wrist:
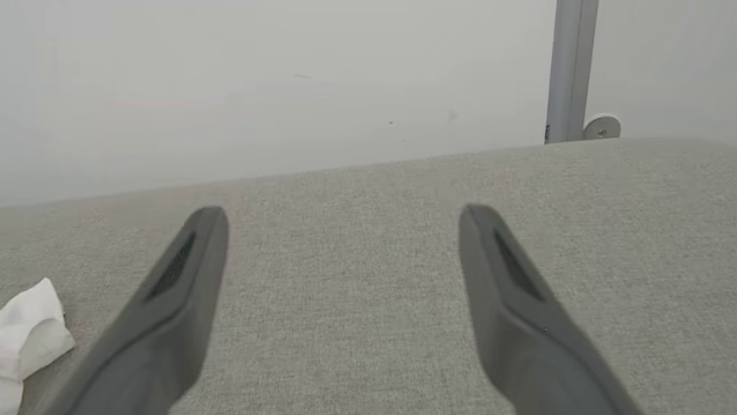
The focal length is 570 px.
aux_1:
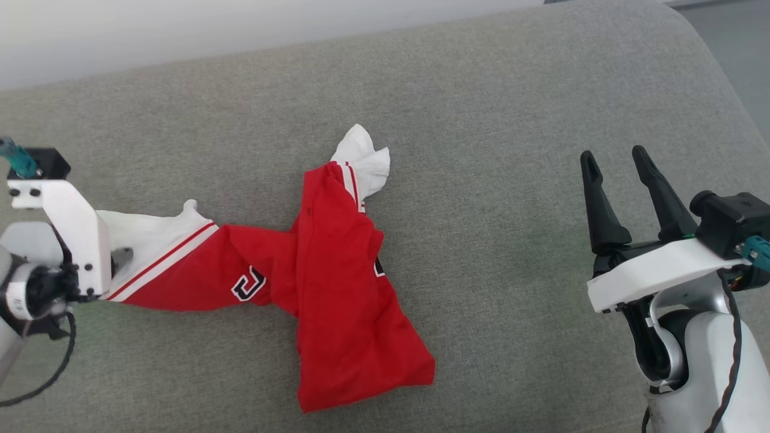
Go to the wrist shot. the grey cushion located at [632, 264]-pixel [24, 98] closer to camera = grey cushion located at [632, 264]
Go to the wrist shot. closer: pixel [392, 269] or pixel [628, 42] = pixel [392, 269]
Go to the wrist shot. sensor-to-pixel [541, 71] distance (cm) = 59.7
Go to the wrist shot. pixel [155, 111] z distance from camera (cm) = 57.1
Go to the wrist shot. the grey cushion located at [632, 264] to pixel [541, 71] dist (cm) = 31.8
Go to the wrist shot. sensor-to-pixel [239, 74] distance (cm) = 56.1
